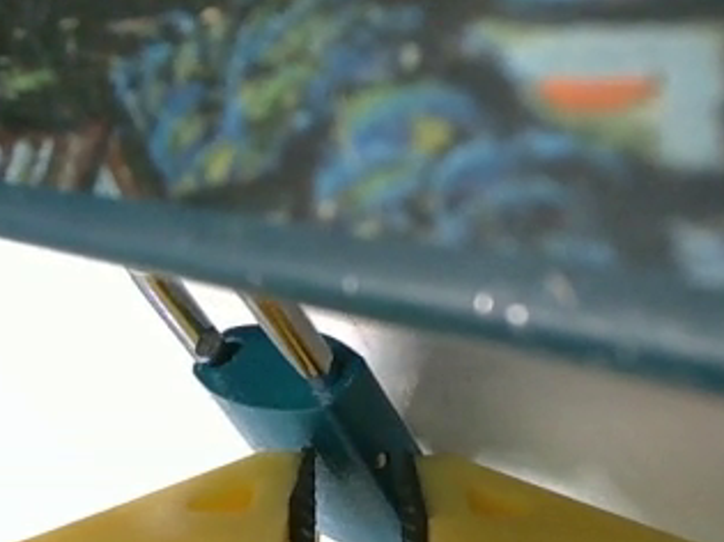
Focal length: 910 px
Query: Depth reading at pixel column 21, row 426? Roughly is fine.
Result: 182 mm.
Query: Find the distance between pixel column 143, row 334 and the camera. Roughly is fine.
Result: 154 mm.
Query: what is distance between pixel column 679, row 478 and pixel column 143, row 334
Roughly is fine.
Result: 92 mm.
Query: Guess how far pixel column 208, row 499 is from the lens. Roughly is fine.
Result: 81 mm.
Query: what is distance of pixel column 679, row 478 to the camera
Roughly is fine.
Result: 95 mm.
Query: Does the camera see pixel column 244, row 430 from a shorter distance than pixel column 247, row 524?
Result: No.
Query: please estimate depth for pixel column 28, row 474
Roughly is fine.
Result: 181 mm.
